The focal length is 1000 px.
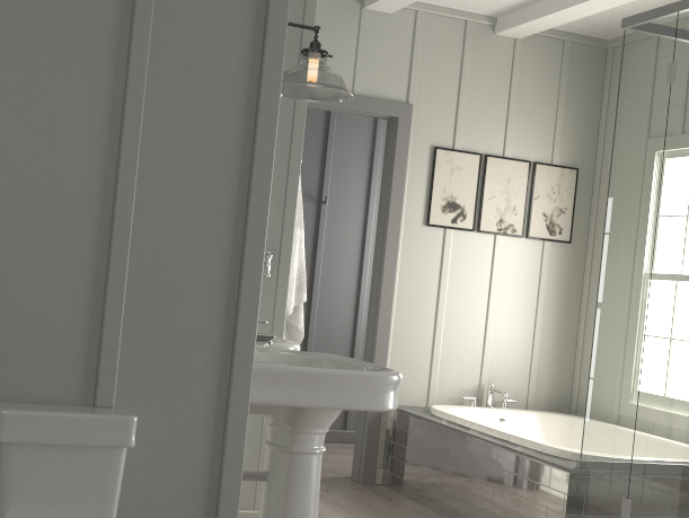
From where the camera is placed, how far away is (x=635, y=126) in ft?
13.8

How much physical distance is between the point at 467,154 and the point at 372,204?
133cm

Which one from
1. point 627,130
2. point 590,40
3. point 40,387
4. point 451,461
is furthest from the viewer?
point 590,40

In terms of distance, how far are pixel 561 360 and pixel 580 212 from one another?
3.00 feet

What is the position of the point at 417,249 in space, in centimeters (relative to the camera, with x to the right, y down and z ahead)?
(42, -5, 586)

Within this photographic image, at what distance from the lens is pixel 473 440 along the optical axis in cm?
495

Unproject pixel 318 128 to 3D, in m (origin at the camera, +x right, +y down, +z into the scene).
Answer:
(-0.18, -0.91, 7.00)

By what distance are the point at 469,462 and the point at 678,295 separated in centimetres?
152

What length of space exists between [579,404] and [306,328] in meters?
1.89

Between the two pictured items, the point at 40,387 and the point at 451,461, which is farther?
the point at 451,461

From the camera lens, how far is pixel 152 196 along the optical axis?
2.41 meters

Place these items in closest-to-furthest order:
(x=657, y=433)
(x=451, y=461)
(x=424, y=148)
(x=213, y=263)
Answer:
1. (x=213, y=263)
2. (x=657, y=433)
3. (x=451, y=461)
4. (x=424, y=148)

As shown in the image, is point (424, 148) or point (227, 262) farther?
point (424, 148)

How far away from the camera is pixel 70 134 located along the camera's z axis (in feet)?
7.62

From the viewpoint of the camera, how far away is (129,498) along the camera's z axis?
2396 millimetres

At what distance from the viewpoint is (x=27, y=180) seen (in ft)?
7.50

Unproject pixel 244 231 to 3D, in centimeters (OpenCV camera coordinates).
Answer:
(-25, -7, 250)

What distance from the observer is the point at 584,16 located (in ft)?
18.1

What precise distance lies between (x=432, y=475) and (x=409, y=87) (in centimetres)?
218

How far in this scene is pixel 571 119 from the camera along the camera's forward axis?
626 centimetres

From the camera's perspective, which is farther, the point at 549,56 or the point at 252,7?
the point at 549,56

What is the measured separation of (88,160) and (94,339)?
428 millimetres

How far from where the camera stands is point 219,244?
2.48 meters
